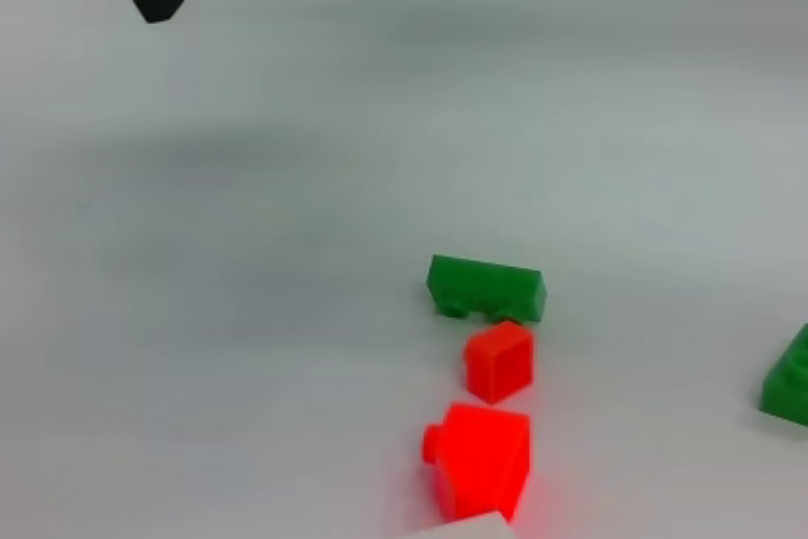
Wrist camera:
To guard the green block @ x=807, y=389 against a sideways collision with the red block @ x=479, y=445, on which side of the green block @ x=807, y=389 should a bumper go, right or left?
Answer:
Left.
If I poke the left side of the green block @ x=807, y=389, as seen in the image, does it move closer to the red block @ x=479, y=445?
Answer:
No.
